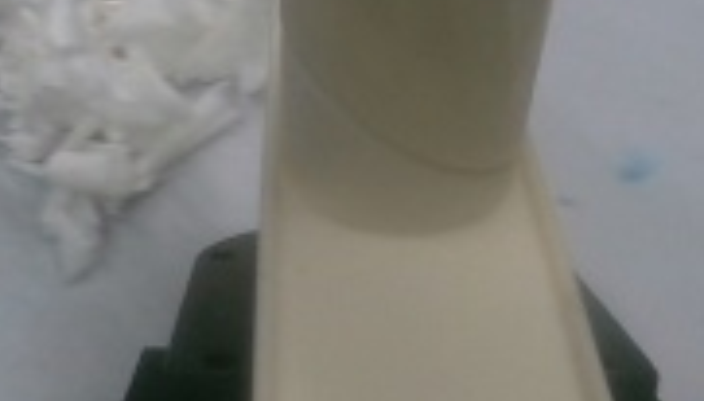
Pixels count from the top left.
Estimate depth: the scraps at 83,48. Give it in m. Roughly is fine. 0.23
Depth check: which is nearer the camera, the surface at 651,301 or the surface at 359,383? surface at 359,383
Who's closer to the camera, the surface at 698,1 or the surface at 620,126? surface at 620,126
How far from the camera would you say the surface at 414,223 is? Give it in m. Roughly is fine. 0.09
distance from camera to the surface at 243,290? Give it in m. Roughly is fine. 0.10
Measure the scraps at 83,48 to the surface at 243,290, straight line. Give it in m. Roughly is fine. 0.16
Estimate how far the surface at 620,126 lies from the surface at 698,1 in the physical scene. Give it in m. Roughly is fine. 0.06
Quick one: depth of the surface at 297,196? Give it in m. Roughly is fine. 0.10
